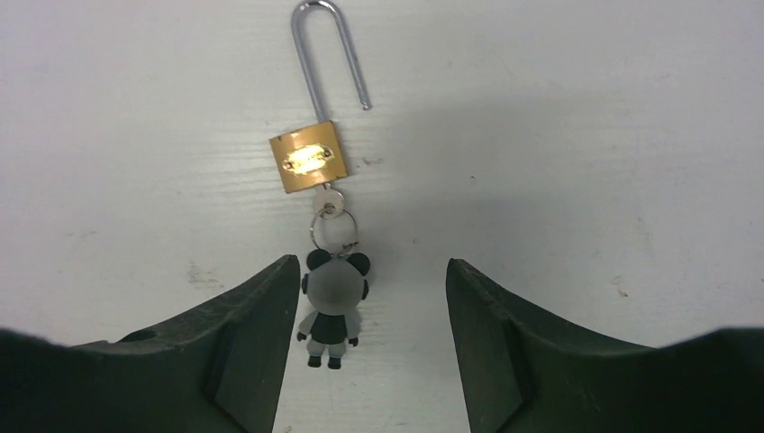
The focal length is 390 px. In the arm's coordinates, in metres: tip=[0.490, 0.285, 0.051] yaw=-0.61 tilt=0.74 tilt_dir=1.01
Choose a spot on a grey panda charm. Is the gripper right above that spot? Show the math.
Grey panda charm: at (335, 284)
Where the gripper would land: (375, 243)
Error right in the image ≈ -0.017 m
Error up in the image ≈ -0.016 m
Image right, in the arm's axes = (cos(yaw), sin(yaw)) = (cos(-0.61), sin(-0.61)) = (0.820, -0.573)
Image up, in the arm's axes = (-sin(yaw), cos(yaw)) = (0.573, 0.820)
Move = error right × image right + error up × image up = -0.017 × (0.820, -0.573) + (-0.016) × (0.573, 0.820) = (-0.023, -0.003) m
Goal = tip + move = (0.490, 0.285) + (-0.023, -0.003) = (0.467, 0.282) m
Distance to move = √((-0.023)² + (-0.003)²) = 0.023 m
Lined up (within 0.02 m)? 0.023 ≥ 0.02, so no
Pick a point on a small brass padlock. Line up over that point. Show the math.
Small brass padlock: at (306, 149)
Where the gripper would land: (375, 243)
Error right in the image ≈ -0.030 m
Error up in the image ≈ 0.044 m
Image right, in the arm's axes = (cos(yaw), sin(yaw)) = (cos(-0.61), sin(-0.61)) = (0.820, -0.573)
Image up, in the arm's axes = (-sin(yaw), cos(yaw)) = (0.573, 0.820)
Move = error right × image right + error up × image up = -0.030 × (0.820, -0.573) + 0.044 × (0.573, 0.820) = (0.001, 0.053) m
Goal = tip + move = (0.490, 0.285) + (0.001, 0.053) = (0.491, 0.338) m
Distance to move = √(0.001² + 0.053²) = 0.053 m
Already lined up (within 0.02 m)? 0.053 ≥ 0.02, so no
